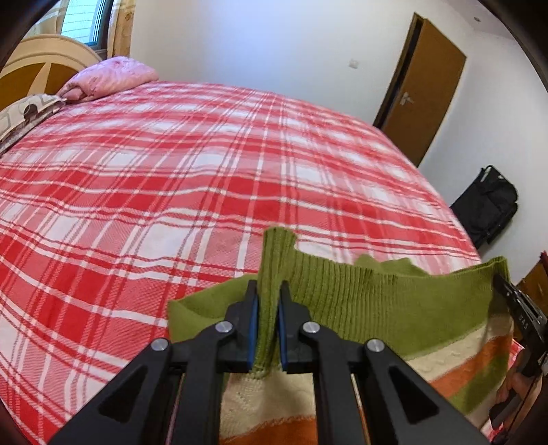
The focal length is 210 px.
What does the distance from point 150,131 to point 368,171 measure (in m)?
0.507

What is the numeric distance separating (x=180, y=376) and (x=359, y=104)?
7.701 ft

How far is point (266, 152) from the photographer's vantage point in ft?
1.181

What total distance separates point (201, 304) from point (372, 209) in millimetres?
301

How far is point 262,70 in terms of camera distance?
1.496 m

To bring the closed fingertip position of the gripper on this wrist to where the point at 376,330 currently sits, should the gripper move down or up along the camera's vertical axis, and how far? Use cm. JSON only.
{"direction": "down", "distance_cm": 3.1}

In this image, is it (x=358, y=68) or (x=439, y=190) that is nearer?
(x=358, y=68)

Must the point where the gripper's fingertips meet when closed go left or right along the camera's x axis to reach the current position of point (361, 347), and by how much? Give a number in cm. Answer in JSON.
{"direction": "right", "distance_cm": 3.6}

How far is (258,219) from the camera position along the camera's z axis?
0.241 metres

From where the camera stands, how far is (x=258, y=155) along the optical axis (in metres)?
0.347

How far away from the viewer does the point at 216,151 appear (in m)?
0.334

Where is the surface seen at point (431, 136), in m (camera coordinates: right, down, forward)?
(1.977, -1.166, 1.743)

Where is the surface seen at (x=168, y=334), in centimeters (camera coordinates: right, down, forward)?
(-7.5, 7.7, 13.3)

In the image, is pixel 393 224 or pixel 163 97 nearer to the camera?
pixel 393 224

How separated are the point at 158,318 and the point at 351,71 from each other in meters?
2.276

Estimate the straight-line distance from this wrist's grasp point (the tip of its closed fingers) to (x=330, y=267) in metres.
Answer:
0.044

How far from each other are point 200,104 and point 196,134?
260mm

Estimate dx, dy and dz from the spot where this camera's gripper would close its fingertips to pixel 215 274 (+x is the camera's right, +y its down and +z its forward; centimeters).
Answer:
(-4.7, 0.2, 5.1)

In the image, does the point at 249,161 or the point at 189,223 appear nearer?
the point at 189,223

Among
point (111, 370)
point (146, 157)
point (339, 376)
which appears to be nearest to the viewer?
point (339, 376)

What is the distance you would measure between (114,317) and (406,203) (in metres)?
0.522

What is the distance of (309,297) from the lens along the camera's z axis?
0.400ft

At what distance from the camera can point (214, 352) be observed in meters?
0.062

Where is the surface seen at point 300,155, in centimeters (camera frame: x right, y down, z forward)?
(6.4, -15.0, 38.3)

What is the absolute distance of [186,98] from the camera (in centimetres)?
58.8

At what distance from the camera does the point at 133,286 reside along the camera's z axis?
0.153 m

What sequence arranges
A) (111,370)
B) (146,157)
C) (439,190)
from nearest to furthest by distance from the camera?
(111,370)
(146,157)
(439,190)
